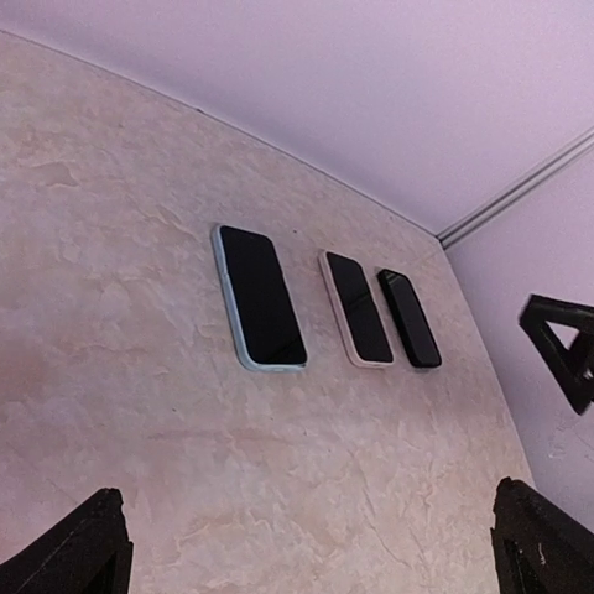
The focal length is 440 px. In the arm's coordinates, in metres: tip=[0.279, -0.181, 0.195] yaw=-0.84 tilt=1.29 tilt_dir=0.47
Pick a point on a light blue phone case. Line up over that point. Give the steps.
Light blue phone case: pixel (249, 364)
Going straight down, the gripper lands at: (86, 554)
Offset right in the picture: about 0.099 m
Offset up in the picture: about 0.175 m
Picture right, in the arm's axes = (cos(yaw), sin(yaw)) = (cos(-0.84), sin(-0.84)) = (0.667, -0.745)
Picture up, in the arm's axes = (-sin(yaw), cos(yaw)) = (0.745, 0.667)
Move = offset right * picture right + offset up * picture up = 0.099 * (0.667, -0.745) + 0.175 * (0.745, 0.667) = (0.196, 0.043) m
New position = tip + move = (0.279, -0.181) + (0.196, 0.043) = (0.475, -0.138) m
Distance to move = sqrt(0.196^2 + 0.043^2) = 0.201 m
Already lined up (within 0.02 m)? 0.201 >= 0.02, so no
